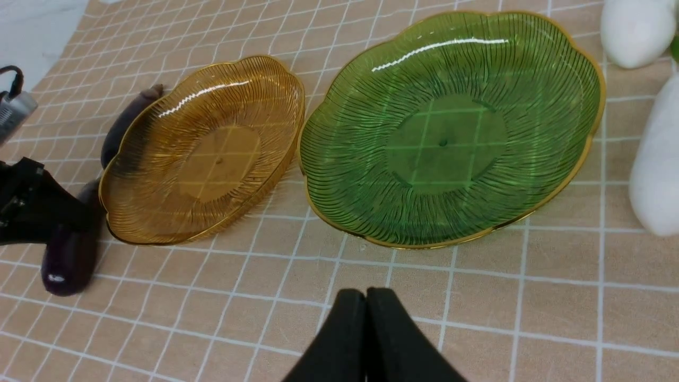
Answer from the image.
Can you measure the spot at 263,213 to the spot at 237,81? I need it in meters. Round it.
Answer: 0.19 m
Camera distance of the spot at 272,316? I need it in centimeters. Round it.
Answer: 40 cm
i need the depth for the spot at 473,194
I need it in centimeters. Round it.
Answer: 38 cm
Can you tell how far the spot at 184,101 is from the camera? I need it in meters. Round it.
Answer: 0.60 m
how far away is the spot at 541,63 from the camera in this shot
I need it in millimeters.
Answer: 400 mm
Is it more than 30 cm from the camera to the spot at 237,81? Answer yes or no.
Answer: yes
